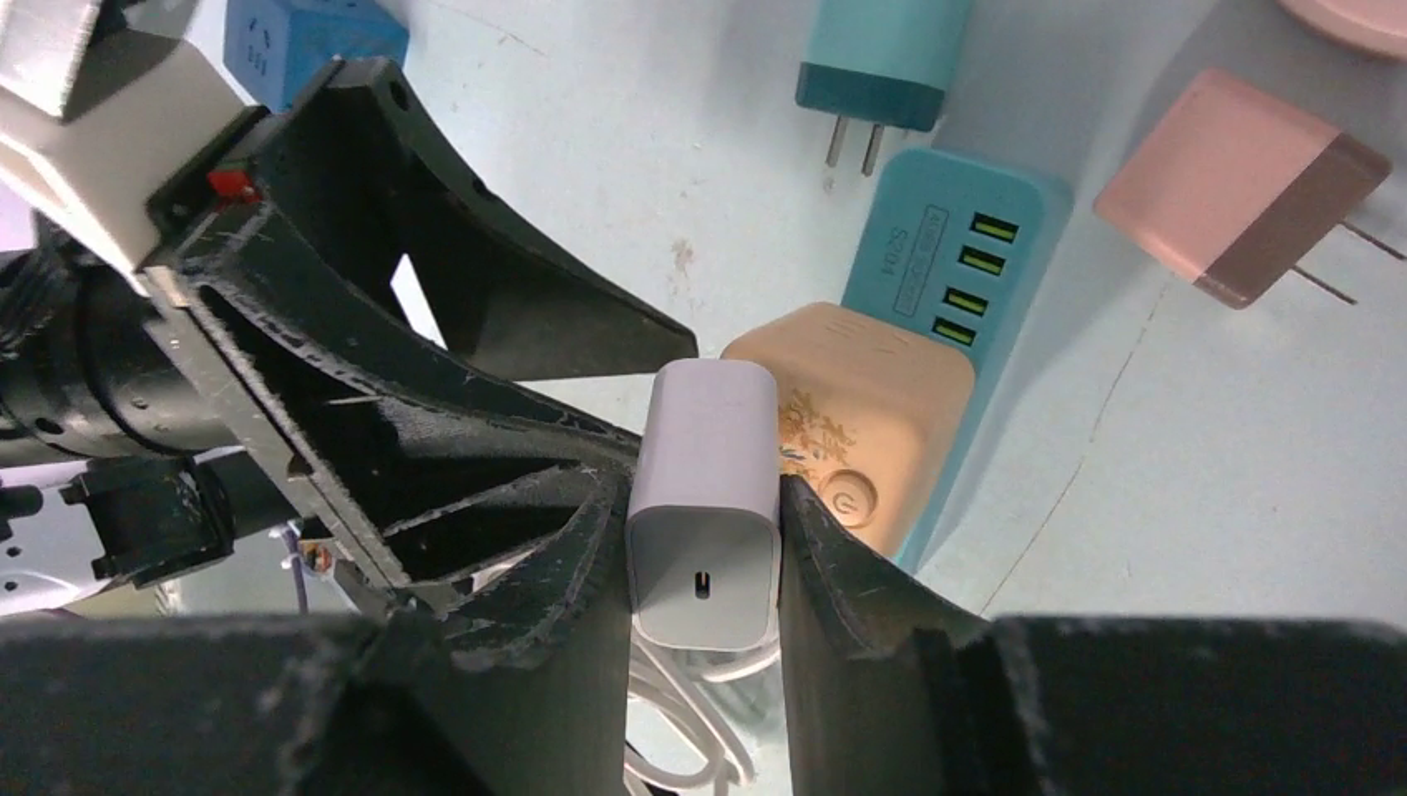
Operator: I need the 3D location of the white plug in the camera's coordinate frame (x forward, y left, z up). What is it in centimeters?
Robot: (11.8, 0.1, -1.6)
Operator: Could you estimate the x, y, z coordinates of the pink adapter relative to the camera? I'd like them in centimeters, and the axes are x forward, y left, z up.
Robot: (16.4, -12.2, 5.0)
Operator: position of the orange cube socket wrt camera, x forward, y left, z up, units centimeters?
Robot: (16.3, -3.5, -0.4)
